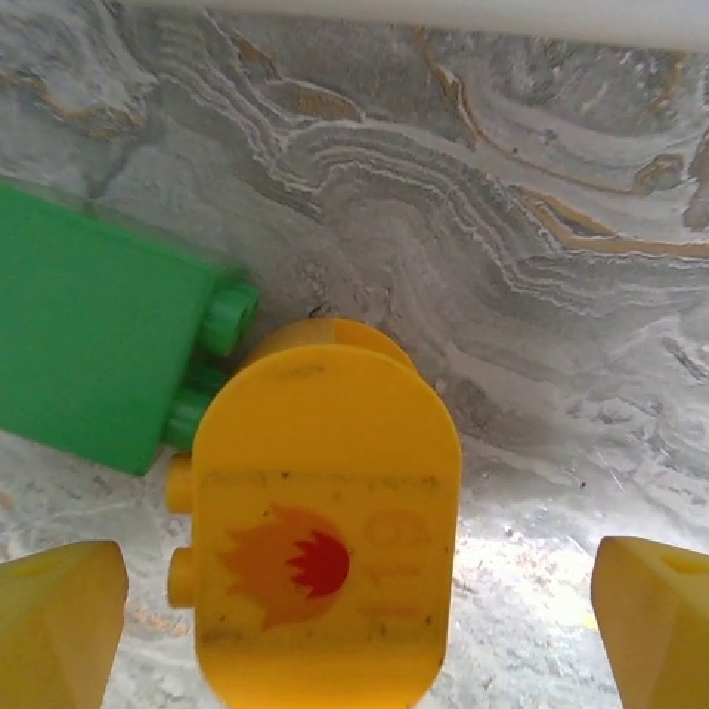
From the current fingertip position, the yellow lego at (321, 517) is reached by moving 5mm to the left, 15mm up and 4mm back.
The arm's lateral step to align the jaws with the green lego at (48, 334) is 41mm to the left.
